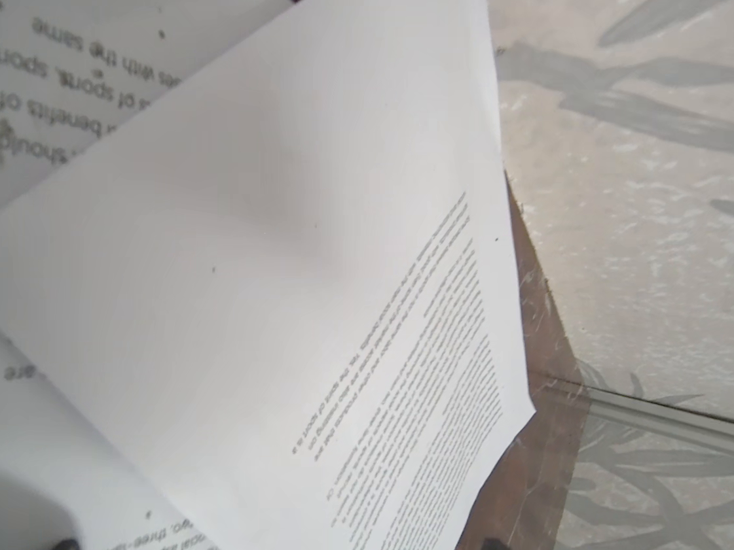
[request] How far is the surface at x=728, y=14 from the surface at x=520, y=27 (cm)? Digits only.
[reply] 7.2
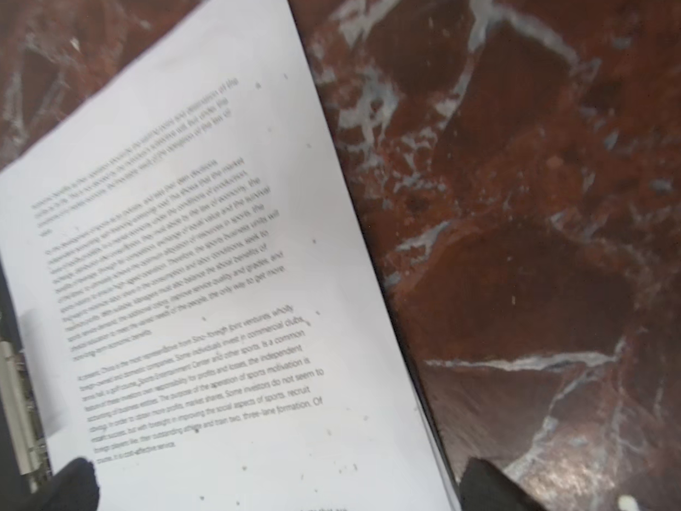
[request] How far is the surface at x=109, y=166 from the surface at x=396, y=155 (cm)? Digits only.
[reply] 15.0
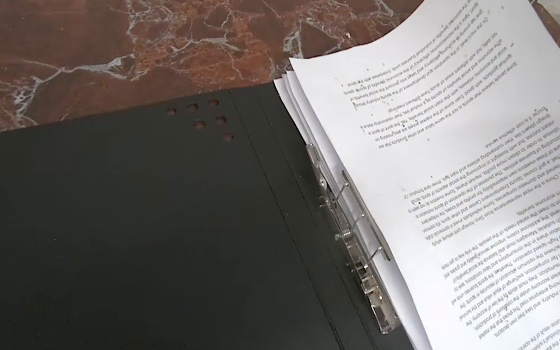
[request] How far is the surface at x=145, y=187 from the surface at x=353, y=250 (cm)? Digits only.
[reply] 14.1
